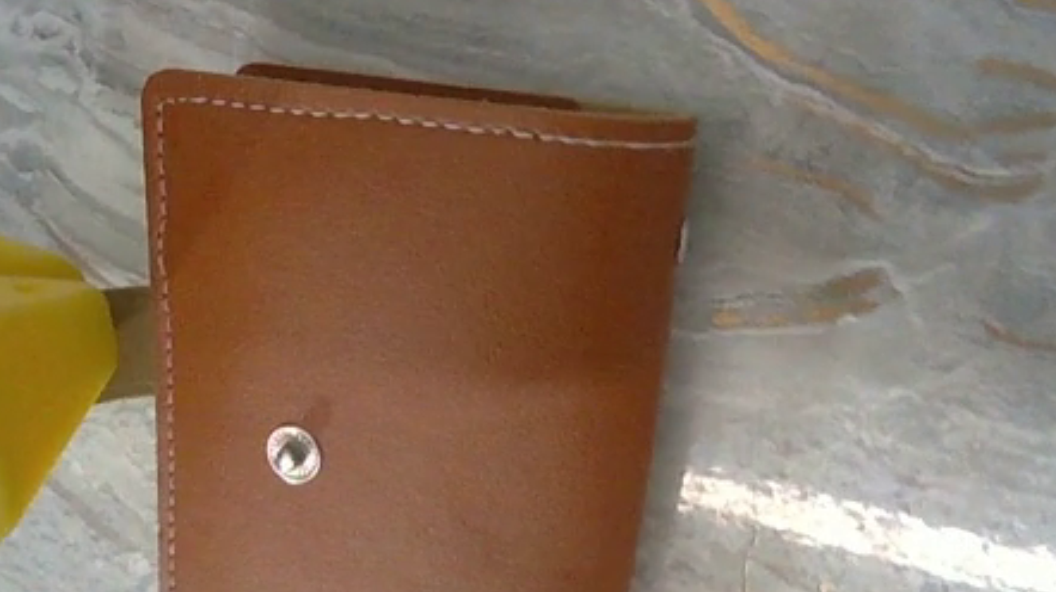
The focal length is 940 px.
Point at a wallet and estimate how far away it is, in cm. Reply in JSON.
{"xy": [412, 278], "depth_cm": 12.2}
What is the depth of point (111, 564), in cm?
20.9
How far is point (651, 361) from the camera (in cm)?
12.3
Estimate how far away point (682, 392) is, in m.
0.136
